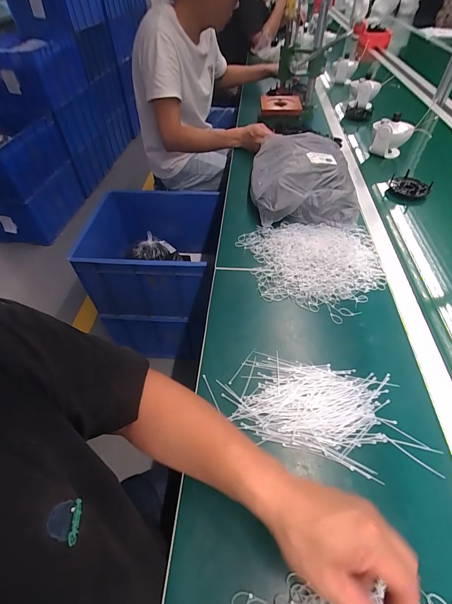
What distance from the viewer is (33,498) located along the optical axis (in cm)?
20.4

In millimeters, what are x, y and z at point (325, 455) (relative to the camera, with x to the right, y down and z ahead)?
(130, 202, 397)

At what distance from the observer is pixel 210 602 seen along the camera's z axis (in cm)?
31.0

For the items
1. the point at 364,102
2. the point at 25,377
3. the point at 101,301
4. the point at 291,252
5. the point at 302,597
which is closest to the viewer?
the point at 25,377

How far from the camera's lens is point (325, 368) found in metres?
0.480

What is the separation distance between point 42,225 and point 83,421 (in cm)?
195.0

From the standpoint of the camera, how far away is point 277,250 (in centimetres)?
65.7

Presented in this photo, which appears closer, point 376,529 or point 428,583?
point 376,529

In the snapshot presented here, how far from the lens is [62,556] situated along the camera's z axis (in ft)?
0.698

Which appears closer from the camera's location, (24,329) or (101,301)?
(24,329)

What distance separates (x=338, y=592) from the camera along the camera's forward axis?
9.35 inches

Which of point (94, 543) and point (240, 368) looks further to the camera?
point (240, 368)

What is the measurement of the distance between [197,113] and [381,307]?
1.143m

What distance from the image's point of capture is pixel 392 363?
48.2 cm

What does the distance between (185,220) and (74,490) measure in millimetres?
1153

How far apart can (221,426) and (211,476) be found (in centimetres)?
5.1

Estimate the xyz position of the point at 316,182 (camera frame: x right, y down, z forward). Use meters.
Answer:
(0.225, -0.295, 0.748)

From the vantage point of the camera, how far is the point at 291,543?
9.87 inches

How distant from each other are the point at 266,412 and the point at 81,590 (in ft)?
0.901

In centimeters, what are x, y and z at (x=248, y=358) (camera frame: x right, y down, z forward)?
(3.8, 9.2, 49.6)

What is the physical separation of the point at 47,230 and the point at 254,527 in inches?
79.75

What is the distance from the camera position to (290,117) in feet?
3.838

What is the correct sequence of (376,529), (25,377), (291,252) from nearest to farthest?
(25,377), (376,529), (291,252)
